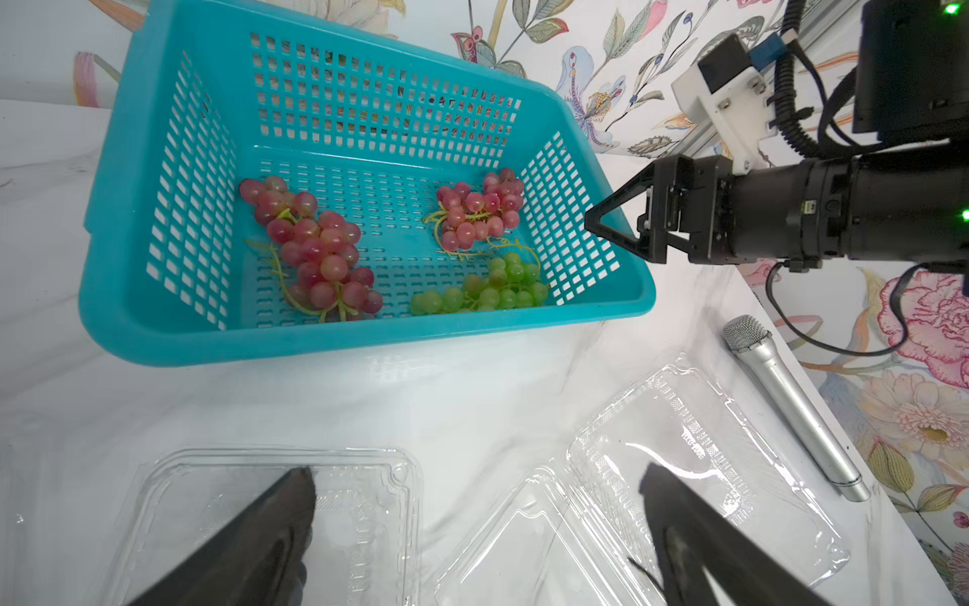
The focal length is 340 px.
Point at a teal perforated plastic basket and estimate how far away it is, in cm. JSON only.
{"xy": [366, 336], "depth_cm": 17.5}
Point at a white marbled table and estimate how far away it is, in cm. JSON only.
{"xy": [472, 398], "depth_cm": 29.1}
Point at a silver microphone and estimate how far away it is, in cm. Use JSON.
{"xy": [792, 409], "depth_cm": 42.5}
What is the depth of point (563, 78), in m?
0.43
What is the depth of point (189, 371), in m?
0.22
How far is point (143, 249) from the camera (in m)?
0.16
